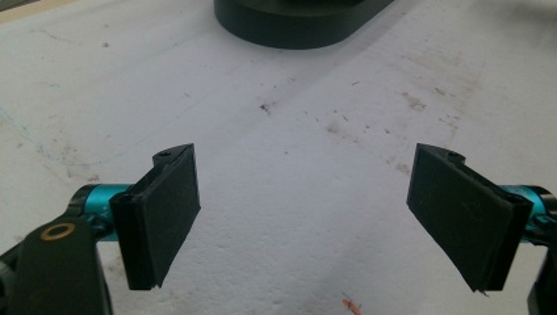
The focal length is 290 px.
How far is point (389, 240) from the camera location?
149 millimetres

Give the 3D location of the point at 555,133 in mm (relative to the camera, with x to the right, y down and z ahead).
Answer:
(205, -18, 211)

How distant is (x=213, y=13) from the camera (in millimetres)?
293

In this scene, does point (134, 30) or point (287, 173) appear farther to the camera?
point (134, 30)

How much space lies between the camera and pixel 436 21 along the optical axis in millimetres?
319

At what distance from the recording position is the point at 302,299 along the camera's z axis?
0.13 metres

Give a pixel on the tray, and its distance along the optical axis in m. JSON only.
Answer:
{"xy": [296, 26], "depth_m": 0.241}

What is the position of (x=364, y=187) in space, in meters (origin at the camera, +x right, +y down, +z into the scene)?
(0.051, 0.017, 0.169)

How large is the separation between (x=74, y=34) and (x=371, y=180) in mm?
281

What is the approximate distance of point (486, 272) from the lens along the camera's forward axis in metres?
0.07

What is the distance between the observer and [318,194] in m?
0.16

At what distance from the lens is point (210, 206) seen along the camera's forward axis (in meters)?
0.15

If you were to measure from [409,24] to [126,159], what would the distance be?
309 millimetres

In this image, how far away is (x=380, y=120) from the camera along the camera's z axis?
207mm

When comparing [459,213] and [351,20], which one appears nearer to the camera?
[459,213]

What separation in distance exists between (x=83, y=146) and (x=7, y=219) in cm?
5.3

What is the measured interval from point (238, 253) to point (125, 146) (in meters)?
0.10
